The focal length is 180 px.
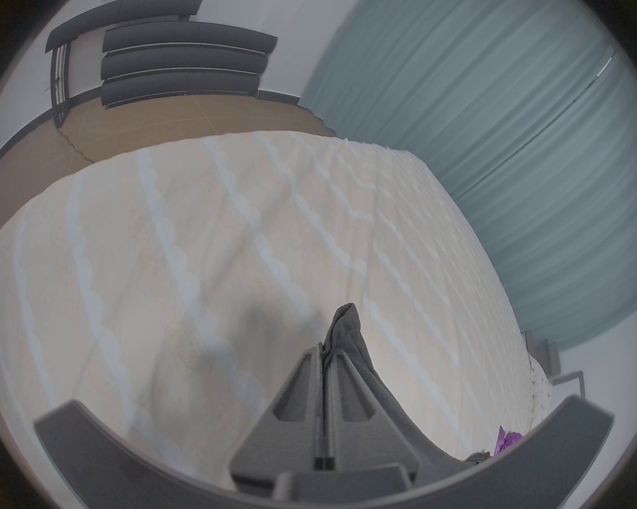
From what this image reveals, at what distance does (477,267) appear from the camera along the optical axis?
0.50 metres

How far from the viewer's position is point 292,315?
5.61 inches

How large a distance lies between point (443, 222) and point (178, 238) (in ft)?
2.01

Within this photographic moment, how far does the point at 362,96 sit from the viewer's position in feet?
3.76

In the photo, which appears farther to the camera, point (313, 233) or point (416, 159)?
point (416, 159)

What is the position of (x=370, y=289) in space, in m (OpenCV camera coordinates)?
(0.058, 0.039, 0.198)

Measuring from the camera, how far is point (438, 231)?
16.03 inches

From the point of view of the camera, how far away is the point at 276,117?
1.20 metres

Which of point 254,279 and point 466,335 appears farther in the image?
point 466,335

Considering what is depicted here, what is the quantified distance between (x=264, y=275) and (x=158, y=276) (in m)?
0.08

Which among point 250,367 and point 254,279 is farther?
point 254,279

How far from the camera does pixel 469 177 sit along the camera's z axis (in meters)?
0.90

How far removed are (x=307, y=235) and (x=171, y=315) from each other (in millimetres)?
141

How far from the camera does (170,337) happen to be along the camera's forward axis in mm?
91

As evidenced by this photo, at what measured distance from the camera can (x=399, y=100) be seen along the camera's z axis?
3.237ft

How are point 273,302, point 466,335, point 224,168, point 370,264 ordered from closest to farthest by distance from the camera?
point 273,302
point 224,168
point 370,264
point 466,335

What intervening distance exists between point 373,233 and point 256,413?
0.24m

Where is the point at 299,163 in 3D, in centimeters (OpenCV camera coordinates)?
(-2.8, -12.9, 24.0)

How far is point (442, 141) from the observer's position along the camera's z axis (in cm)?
93.4

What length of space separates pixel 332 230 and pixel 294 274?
0.256 feet

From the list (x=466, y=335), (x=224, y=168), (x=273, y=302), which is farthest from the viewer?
(x=466, y=335)

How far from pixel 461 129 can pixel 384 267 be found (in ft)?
4.28

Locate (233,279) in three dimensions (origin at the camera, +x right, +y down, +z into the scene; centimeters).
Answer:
(-6.6, 1.9, 13.2)
